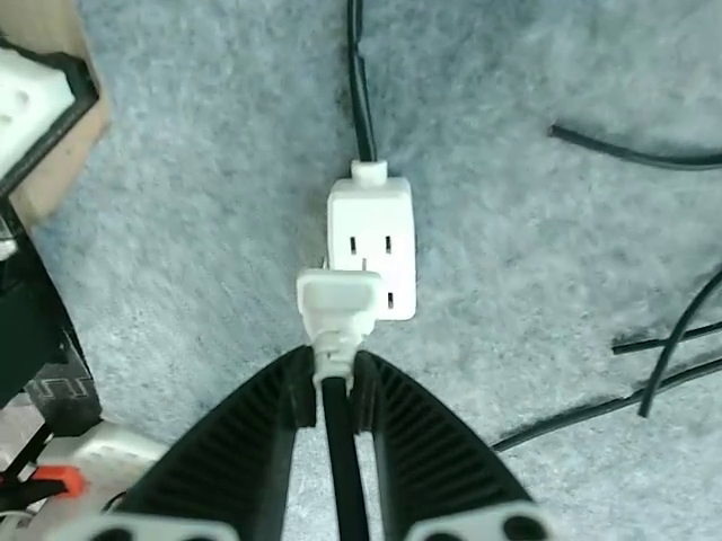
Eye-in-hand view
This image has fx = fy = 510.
Distance from camera: which is greater, the white outlet block at 375,231 or the white two-prong plug at 340,298?
Options: the white outlet block | the white two-prong plug
the white outlet block
the camera and the spot at 123,234 more than 0.09 metres apart?
Options: Yes | No
Yes
Need depth of the spot at 64,102 from the camera.
Options: 0.56 metres | 1.03 metres | 0.31 metres | 0.17 metres
0.17 metres
The spot at 522,366 further away than the spot at 613,52?
Options: No | Yes
Yes
